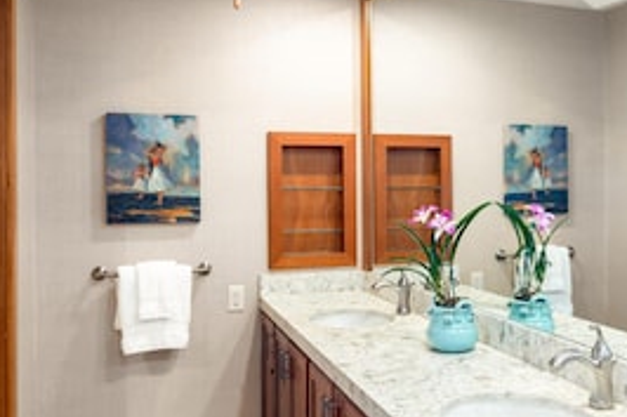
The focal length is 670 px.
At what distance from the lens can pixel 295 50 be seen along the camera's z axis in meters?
3.51

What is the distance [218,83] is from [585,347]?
90.6 inches

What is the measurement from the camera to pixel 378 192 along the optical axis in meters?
3.27

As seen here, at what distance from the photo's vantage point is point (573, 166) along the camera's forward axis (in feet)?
6.29

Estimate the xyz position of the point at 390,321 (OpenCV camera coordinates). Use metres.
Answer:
(0.36, 0.51, 2.99)

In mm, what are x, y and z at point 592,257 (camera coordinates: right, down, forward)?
(805, 142, 1819)

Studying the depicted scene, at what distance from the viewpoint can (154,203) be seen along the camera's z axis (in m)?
3.38

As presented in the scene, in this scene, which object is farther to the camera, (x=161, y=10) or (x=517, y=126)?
(x=161, y=10)

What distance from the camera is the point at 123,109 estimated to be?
337cm

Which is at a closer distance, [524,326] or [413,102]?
[524,326]

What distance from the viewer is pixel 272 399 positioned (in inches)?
126

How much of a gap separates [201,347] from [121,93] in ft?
4.22

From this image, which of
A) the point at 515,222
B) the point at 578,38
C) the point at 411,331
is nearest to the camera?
the point at 578,38

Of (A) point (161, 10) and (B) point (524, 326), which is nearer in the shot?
(B) point (524, 326)

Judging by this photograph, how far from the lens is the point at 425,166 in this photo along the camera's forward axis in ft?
9.50

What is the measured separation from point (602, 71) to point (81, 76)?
2.45m

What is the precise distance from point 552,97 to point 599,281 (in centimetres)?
61

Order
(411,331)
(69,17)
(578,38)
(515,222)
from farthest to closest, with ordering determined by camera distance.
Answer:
(69,17)
(411,331)
(515,222)
(578,38)

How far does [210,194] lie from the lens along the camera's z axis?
345cm

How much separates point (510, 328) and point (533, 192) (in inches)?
18.1

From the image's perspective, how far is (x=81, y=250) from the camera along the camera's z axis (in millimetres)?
3353

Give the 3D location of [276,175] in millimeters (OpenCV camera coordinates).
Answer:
(-159, -168, 3474)

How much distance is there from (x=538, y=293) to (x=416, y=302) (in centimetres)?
108
